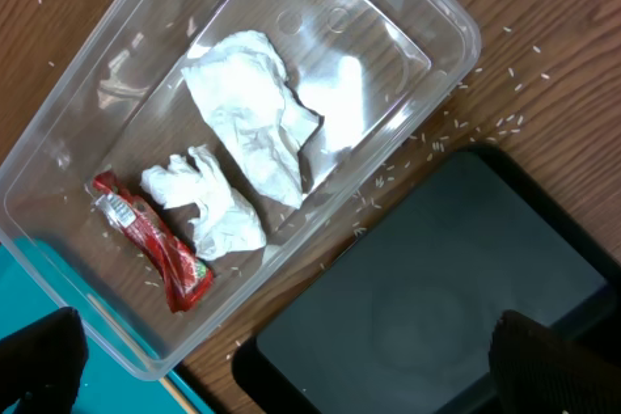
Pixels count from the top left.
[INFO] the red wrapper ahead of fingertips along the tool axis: 24.5 cm
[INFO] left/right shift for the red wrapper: left: 13.2 cm
